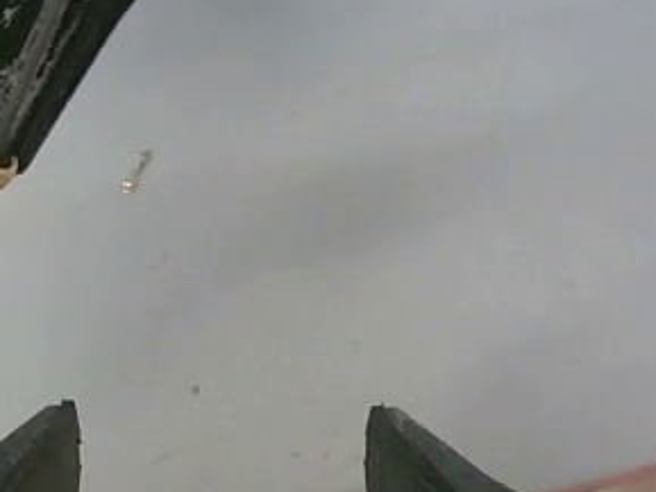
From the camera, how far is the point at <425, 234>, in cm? Its depth is about 49.4 cm.
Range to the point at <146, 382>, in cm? Somewhere near 41.9 cm.
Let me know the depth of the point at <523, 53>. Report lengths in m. Depth: 0.560 m.
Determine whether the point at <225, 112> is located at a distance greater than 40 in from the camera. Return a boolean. false
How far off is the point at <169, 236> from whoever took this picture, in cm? Roughly 45.1 cm.
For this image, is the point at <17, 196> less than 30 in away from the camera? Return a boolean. true
